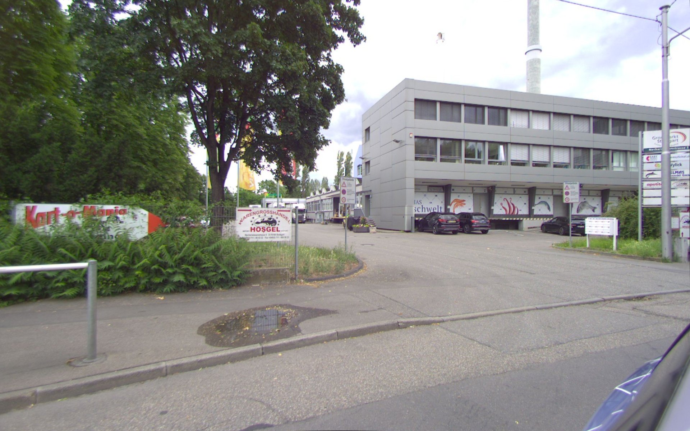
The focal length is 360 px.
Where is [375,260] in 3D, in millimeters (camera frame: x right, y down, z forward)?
(1239, 1694, 12636)

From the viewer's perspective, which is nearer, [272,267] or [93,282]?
[93,282]

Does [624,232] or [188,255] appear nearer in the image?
[188,255]

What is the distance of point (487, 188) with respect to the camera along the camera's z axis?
35.4 metres

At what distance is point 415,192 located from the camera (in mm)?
33372

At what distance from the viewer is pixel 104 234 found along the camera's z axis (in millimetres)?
6264

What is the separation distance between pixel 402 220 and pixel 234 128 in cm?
2305

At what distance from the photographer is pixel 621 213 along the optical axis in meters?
17.9

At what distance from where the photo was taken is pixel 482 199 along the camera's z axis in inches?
1388

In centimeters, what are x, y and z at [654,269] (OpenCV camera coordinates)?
(980, 174, 1112)

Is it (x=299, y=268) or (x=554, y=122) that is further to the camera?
(x=554, y=122)

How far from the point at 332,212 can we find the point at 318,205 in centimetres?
1224

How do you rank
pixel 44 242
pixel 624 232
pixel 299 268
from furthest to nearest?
pixel 624 232 → pixel 299 268 → pixel 44 242

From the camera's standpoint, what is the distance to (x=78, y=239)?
6.02 meters

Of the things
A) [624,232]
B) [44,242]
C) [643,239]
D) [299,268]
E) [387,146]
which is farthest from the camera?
[387,146]

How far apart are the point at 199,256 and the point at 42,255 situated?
249cm

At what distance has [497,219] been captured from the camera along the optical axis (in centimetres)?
3527

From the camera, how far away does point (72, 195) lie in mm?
7039

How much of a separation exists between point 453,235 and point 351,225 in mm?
11633

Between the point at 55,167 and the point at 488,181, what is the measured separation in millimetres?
32695

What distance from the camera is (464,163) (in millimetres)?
31351

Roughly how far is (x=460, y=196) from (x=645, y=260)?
2184 cm

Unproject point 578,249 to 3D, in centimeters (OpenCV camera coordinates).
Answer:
(1053, 163, 1580)
